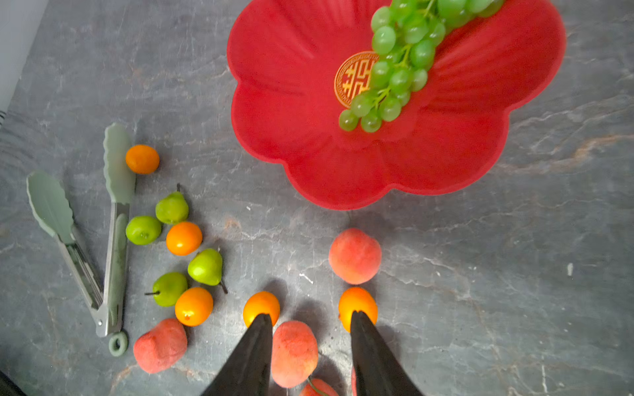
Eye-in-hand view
[INFO] point (496, 376) range from camera: 17.0 centimetres
[INFO] which farther point (408, 181) or point (141, 99): point (141, 99)
[INFO] line length point (85, 27) to point (109, 297): 39.9 centimetres
